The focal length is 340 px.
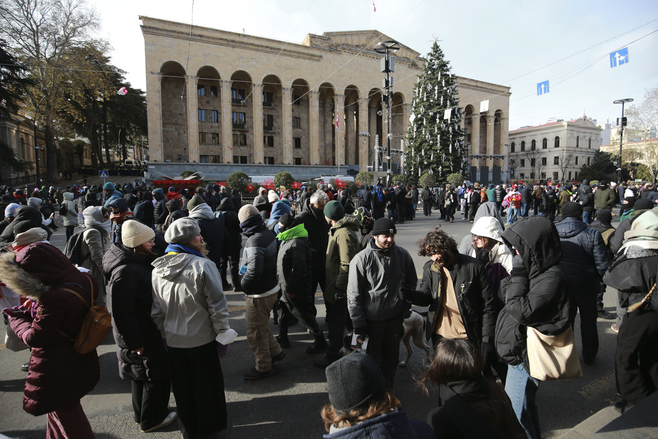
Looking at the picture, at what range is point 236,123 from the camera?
4228 cm

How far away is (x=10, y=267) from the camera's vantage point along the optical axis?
233 centimetres

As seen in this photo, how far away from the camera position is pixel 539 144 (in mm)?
69812

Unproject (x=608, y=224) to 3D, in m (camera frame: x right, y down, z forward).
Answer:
(4.57, 0.08, 5.61)

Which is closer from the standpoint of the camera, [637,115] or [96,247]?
[96,247]

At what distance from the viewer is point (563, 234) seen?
4293mm

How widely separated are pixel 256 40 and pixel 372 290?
4205 centimetres

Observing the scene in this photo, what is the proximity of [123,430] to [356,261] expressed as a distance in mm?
2586

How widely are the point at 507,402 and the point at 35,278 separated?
3145 millimetres

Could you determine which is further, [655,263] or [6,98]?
[6,98]

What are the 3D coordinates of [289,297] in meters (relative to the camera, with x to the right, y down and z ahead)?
(-0.47, 0.94, 4.10)

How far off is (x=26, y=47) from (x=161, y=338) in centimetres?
3747

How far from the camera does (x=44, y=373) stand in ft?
8.02

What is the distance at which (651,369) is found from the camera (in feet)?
10.2

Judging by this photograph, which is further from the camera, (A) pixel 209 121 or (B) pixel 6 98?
(A) pixel 209 121

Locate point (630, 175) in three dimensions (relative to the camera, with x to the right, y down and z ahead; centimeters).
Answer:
(3828, -563, 4347)

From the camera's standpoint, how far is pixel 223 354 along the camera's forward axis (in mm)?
2908

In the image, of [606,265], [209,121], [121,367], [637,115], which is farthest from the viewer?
[209,121]

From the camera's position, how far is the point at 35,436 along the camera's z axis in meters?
3.03

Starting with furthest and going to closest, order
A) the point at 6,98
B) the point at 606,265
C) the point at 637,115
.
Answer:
the point at 637,115 > the point at 6,98 > the point at 606,265

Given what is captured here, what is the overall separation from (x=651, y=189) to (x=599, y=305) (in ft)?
45.2

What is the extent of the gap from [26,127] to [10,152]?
27.0 m

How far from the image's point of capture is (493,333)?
2949mm
